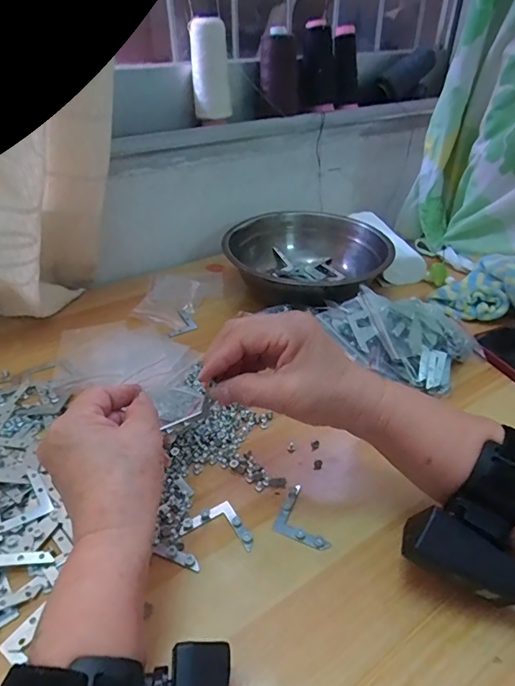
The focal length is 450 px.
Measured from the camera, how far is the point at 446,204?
667mm

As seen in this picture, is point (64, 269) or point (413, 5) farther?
point (413, 5)

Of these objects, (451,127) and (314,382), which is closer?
(314,382)

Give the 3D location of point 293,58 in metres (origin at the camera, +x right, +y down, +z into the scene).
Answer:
(0.053, -0.421, 0.664)

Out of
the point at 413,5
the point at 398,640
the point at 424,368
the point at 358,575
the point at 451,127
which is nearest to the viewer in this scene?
the point at 398,640

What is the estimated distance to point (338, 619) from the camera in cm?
28.1

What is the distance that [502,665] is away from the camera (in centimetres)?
26.2

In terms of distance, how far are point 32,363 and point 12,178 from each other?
0.608 feet

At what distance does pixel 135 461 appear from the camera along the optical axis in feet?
0.83

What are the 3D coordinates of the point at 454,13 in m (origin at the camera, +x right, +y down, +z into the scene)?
(0.330, -0.553, 0.754)

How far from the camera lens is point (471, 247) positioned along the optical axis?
64.3cm

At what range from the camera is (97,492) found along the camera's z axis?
0.24 metres

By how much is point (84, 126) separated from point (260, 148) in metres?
0.28

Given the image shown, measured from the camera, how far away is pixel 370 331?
1.485 ft

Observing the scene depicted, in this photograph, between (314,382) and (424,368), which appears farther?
(424,368)

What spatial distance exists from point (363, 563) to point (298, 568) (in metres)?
0.05

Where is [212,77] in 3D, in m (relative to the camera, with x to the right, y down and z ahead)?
(-0.061, -0.355, 0.602)

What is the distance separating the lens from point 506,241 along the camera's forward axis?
59.4cm

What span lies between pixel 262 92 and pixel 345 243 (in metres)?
0.26

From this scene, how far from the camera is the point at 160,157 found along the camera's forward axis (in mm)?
606

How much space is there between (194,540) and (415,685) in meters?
0.16

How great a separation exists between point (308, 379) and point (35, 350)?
35.1 cm

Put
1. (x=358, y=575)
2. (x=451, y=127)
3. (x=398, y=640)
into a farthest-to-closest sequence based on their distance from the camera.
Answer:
(x=451, y=127) → (x=358, y=575) → (x=398, y=640)
